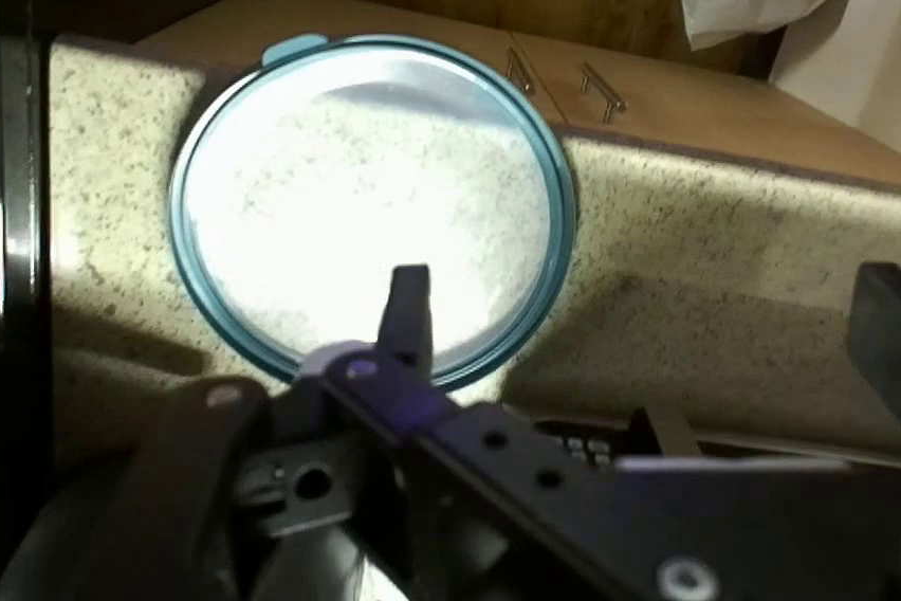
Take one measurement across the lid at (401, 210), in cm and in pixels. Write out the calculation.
Physical size ≈ 29.3 cm
Edges: (172, 199), (573, 219)
Size in pixels = √((573 − 172)² + (219 − 199)²) = 401 px
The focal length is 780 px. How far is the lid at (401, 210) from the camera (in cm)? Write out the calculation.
Distance from the camera = focal length × physical size ÷ size in pixels = 780 × 29.3 ÷ 401 = 57.0 cm
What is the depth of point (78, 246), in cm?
56.9
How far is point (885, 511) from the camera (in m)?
0.09
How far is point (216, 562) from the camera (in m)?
0.08
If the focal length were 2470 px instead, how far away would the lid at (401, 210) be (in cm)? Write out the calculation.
Distance from the camera = focal length × physical size ÷ size in pixels = 2470 × 29.3 ÷ 401 = 180.5 cm
